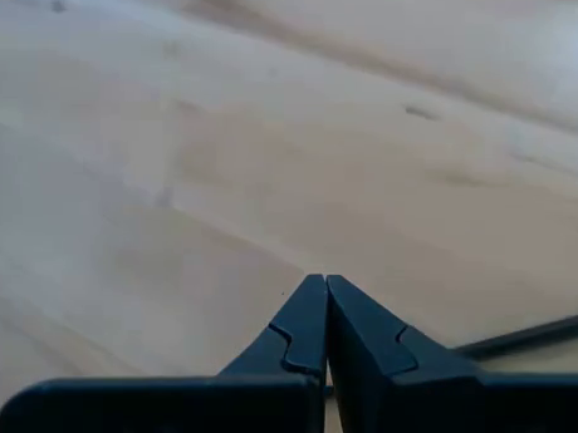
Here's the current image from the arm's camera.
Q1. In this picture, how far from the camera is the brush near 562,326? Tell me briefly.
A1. The distance between the lens and the brush near 562,326 is 4.6 inches.

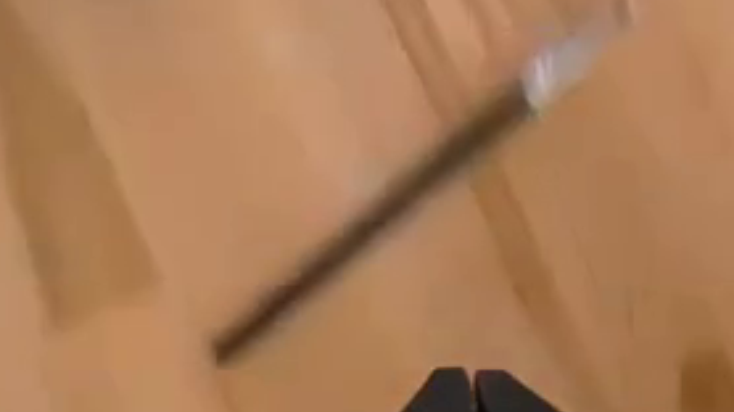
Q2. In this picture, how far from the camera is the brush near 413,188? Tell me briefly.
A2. The distance between the lens and the brush near 413,188 is 8.7 inches.

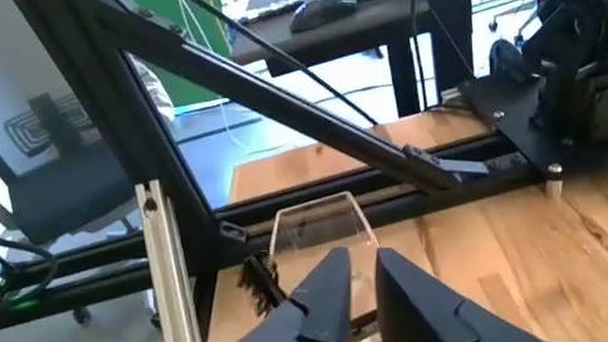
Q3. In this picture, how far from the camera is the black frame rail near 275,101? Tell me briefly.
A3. The distance between the lens and the black frame rail near 275,101 is 11.6 inches.

